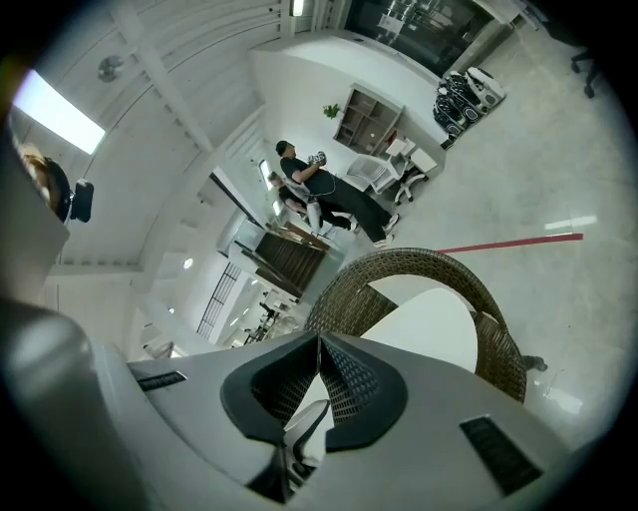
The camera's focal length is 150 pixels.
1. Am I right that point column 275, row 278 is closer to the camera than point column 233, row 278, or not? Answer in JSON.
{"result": true}
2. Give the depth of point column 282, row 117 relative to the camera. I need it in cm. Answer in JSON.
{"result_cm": 179}
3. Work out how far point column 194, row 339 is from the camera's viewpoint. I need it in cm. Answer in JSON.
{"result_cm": 137}
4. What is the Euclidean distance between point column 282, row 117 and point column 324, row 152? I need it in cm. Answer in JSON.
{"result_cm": 86}
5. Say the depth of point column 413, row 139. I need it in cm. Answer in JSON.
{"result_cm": 106}
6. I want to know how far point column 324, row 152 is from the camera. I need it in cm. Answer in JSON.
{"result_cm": 213}
